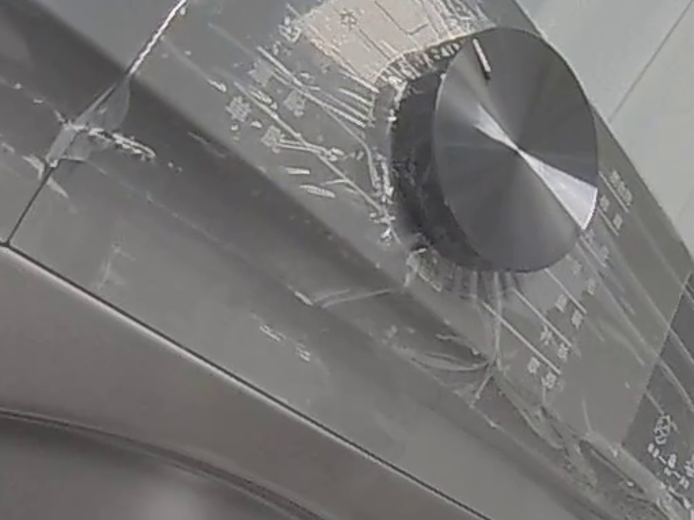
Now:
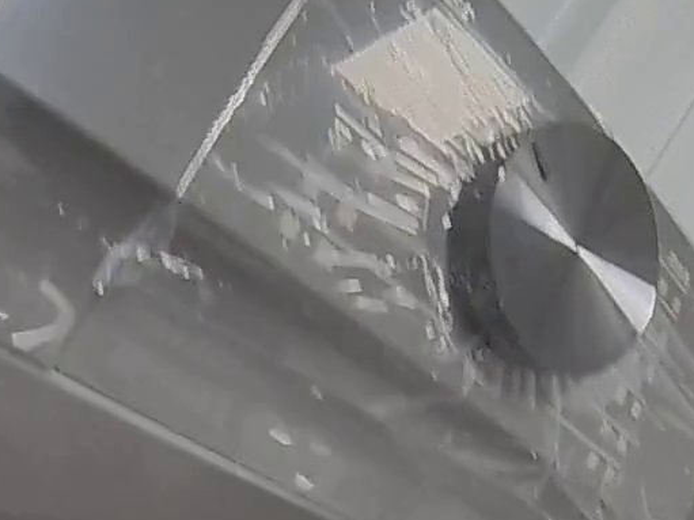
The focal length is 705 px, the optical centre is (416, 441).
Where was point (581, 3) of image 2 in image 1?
out of view
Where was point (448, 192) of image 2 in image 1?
[395, 89]
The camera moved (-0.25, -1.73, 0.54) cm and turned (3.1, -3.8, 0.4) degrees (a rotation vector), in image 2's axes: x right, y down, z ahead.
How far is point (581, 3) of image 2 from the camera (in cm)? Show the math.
In image 1: out of view, so can't triangulate
Estimated depth: about 78.0 cm
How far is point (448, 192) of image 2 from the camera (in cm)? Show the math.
In image 1: (395, 89)
Lens distortion: too large to triangulate
Estimated depth: about 15.3 cm
